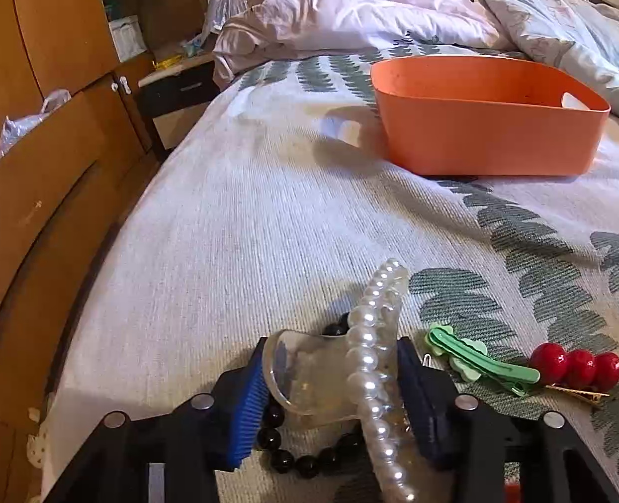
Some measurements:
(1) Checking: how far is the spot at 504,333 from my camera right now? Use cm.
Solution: 12.4 centimetres
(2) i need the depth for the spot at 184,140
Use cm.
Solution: 40.6 centimetres
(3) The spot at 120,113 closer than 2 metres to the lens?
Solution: Yes
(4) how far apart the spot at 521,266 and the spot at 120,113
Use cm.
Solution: 141.1 centimetres
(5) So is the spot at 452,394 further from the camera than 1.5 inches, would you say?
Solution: Yes
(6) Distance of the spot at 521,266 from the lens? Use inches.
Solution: 5.7 inches
